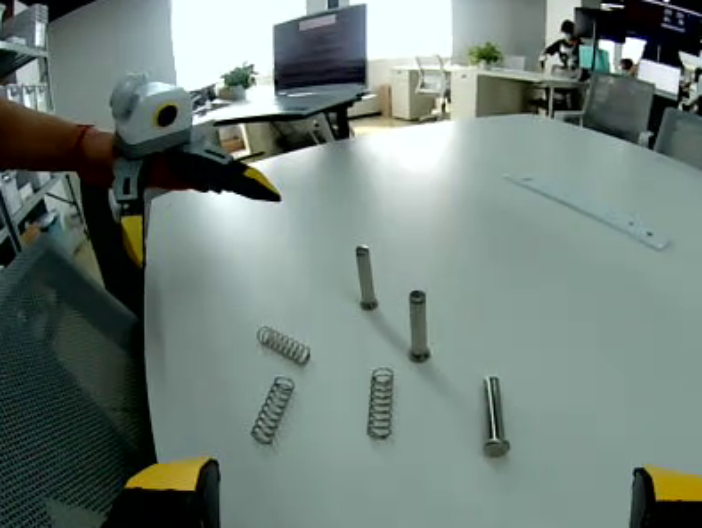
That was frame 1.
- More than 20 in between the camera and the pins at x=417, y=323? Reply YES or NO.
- NO.
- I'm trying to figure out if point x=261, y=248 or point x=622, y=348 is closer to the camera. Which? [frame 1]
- Point x=622, y=348.
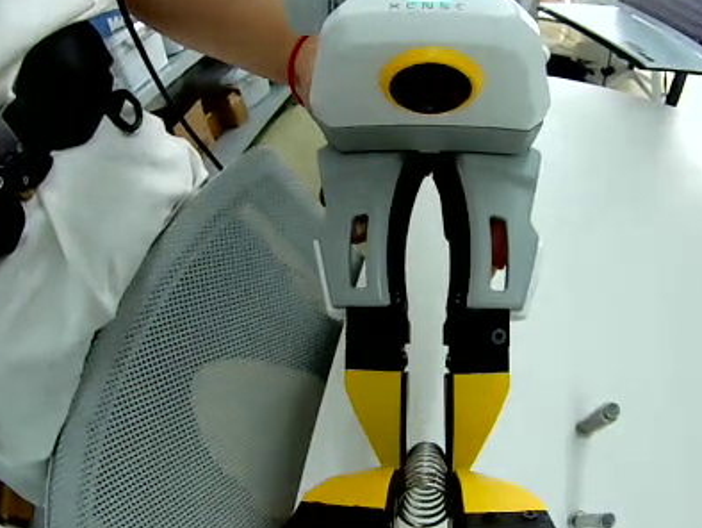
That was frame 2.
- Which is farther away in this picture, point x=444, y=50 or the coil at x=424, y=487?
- The coil at x=424, y=487.
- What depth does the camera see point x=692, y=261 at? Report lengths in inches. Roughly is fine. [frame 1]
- Around 13 in.
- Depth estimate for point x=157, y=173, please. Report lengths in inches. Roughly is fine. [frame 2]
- Around 9 in.
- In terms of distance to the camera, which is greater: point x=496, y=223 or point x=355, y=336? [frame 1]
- Point x=496, y=223.
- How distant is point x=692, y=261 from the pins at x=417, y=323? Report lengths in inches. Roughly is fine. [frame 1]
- Around 15 in.
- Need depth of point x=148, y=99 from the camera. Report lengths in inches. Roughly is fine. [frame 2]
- Around 42 in.
